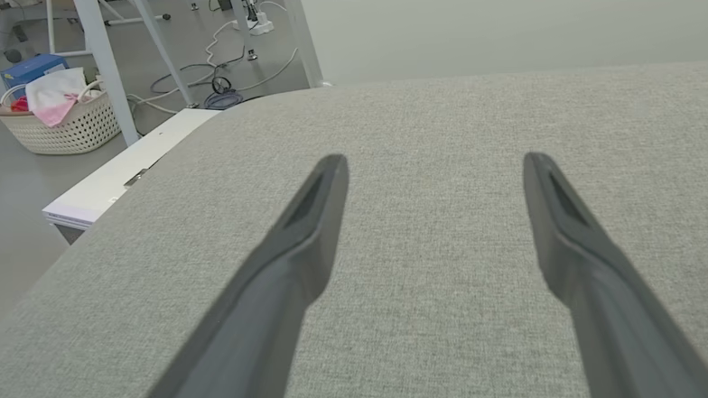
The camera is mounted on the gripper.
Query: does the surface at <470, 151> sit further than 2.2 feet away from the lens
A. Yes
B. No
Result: B
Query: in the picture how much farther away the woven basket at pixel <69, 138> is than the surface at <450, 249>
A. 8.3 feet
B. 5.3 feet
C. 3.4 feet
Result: C
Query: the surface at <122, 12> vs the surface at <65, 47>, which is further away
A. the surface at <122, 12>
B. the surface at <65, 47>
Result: A
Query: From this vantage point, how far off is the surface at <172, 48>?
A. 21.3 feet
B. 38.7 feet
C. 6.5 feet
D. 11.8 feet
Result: C
